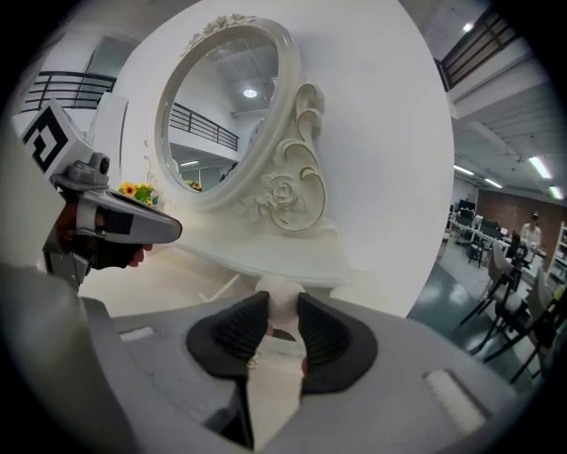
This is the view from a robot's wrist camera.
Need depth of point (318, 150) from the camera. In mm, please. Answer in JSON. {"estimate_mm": 230}
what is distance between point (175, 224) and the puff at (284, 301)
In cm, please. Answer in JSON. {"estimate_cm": 13.5}
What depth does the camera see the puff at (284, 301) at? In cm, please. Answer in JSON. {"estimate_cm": 10.4}
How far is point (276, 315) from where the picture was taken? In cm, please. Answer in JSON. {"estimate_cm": 10.4}
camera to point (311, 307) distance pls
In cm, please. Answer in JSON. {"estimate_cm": 8.7}
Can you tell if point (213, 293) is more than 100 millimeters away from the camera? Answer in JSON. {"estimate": true}
